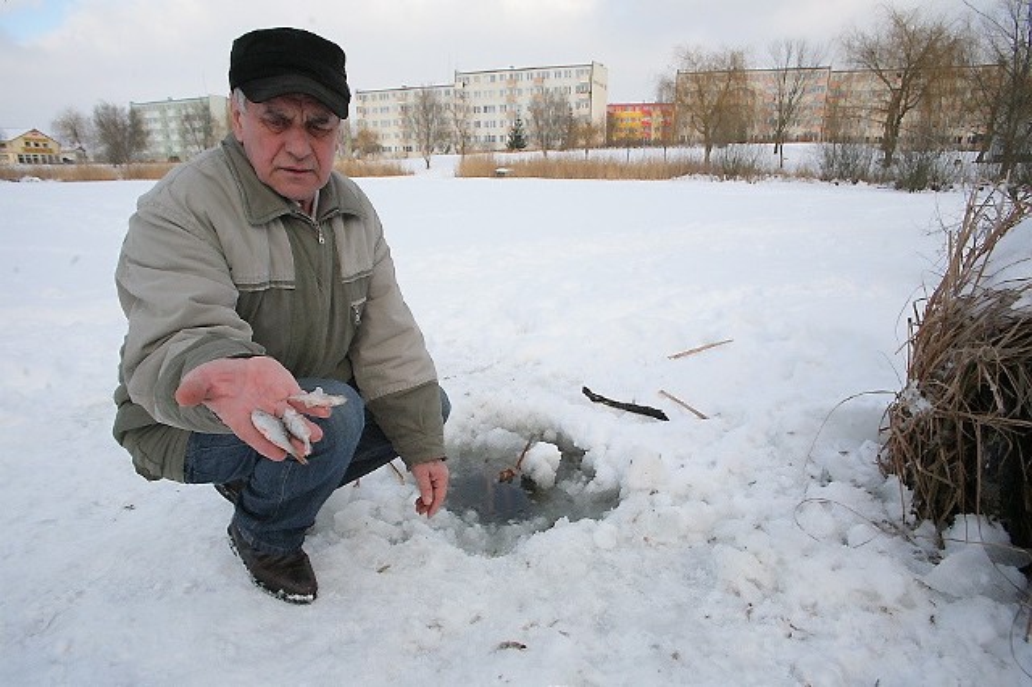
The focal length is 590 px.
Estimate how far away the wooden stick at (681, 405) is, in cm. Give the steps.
Opposite edges: (659, 390), (707, 420)
Physical span ≈ 27.9 cm
Span in the image = sqrt((707 - 659)^2 + (420 - 390)^2) = 57 px
Distance from the camera = focal length * physical span / span in the image = 590 * 27.9 / 57 = 288.8 cm
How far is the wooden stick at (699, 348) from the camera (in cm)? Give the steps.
Opposite edges: (668, 359), (731, 339)
Physical span ≈ 38.4 cm
Span in the image = sqrt((731 - 668)^2 + (359 - 339)^2) = 66 px
Distance from the camera = focal length * physical span / span in the image = 590 * 38.4 / 66 = 343.3 cm
